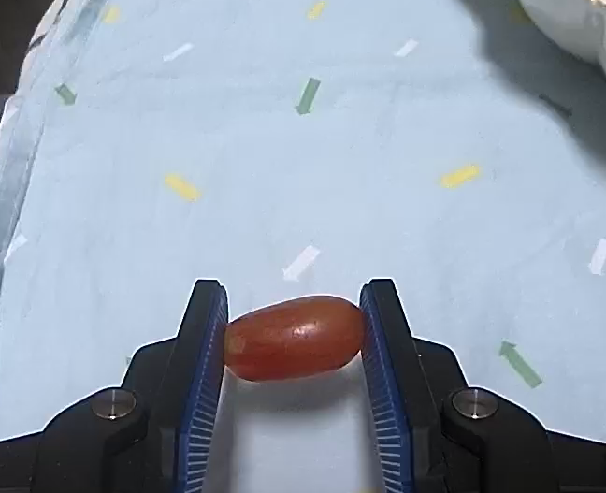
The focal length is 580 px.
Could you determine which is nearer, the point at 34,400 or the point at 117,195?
the point at 34,400

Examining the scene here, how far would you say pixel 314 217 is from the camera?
18.0cm

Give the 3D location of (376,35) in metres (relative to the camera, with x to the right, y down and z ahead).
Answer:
(0.031, -0.088, 0.230)

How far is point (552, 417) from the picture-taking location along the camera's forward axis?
0.141m

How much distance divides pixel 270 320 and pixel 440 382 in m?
0.040

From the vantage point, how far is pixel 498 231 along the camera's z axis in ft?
0.571

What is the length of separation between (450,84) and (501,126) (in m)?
0.028

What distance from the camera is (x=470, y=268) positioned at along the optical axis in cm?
16.7

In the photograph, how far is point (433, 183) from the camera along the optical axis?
0.185m

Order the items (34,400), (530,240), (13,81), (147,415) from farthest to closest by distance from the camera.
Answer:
1. (13,81)
2. (530,240)
3. (34,400)
4. (147,415)

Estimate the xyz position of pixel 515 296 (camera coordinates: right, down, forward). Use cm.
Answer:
(6.2, 1.6, 16.2)

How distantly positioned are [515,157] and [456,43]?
0.066 m

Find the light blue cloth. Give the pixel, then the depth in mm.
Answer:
(299, 123), 202 mm

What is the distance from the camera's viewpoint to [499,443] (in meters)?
0.071

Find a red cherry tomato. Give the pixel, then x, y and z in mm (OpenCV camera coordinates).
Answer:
(294, 339), at (-2, 18, 111)

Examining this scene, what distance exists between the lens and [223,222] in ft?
0.590

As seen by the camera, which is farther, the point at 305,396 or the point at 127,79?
the point at 127,79

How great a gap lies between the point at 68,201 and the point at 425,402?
14.6 centimetres

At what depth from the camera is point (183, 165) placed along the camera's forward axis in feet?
0.630
